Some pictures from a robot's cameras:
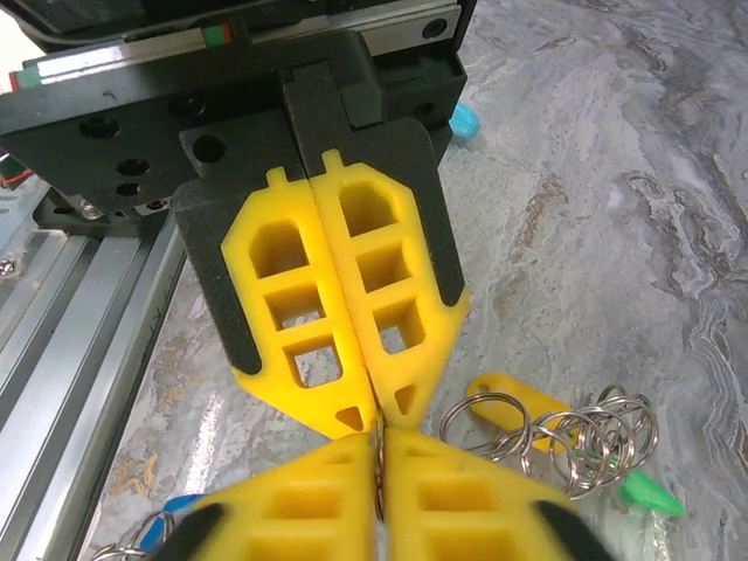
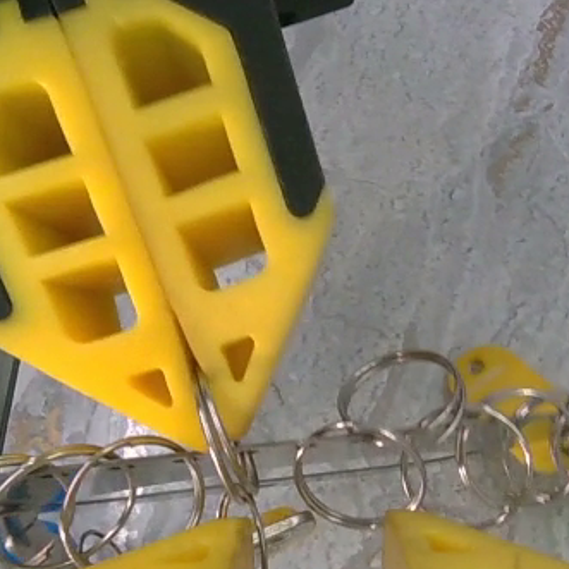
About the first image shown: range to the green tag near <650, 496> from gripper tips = 13 cm.
